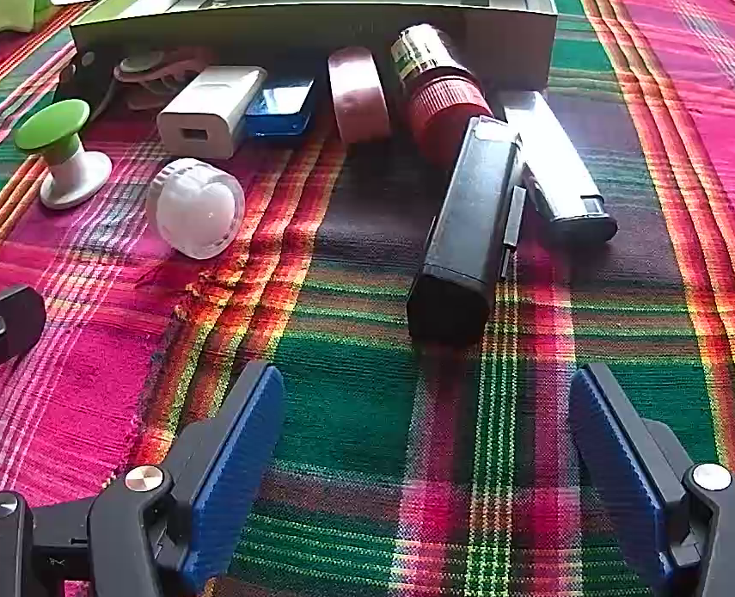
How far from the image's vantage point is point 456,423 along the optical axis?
122mm

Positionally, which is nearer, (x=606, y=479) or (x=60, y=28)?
(x=606, y=479)

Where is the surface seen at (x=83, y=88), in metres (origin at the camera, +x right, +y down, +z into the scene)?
(-0.139, -0.095, 0.213)

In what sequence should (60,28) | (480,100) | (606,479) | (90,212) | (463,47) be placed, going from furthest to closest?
(60,28) > (463,47) > (90,212) > (480,100) > (606,479)

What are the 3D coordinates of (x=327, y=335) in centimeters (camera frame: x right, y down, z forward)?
(-1.1, 1.0, 13.9)

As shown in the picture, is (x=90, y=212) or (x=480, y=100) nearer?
(x=480, y=100)

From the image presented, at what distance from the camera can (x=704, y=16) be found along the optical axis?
270 millimetres

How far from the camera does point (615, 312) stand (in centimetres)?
13.6

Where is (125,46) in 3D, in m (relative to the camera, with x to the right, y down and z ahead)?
(-0.125, -0.121, 0.223)

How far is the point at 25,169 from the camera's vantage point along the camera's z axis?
0.205 m

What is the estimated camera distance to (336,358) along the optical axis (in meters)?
0.135

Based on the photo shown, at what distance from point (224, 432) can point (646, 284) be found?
12.2 cm

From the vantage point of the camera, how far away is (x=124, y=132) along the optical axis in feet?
0.702

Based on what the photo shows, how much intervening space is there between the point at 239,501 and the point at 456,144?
0.128 meters

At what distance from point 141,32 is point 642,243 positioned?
0.237 m

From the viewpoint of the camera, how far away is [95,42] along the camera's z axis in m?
0.224

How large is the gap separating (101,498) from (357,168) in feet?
0.463

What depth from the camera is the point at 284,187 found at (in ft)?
0.584

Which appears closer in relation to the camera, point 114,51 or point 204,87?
point 204,87

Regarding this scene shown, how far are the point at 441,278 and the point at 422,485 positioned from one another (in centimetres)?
4.7

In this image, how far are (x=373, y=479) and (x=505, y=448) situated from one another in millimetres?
31

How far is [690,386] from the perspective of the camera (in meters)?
0.119

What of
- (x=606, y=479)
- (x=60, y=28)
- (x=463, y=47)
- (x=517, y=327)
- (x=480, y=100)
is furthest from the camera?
(x=60, y=28)
